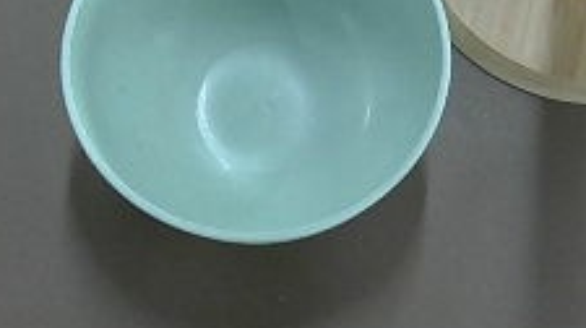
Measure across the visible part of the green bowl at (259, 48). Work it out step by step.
Real size ≈ 13.3 cm
Edges: (61, 63), (449, 63)
Apparent size = 449 - 61 = 388 px
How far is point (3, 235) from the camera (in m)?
0.453
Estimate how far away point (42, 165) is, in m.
0.461
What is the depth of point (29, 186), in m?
0.459
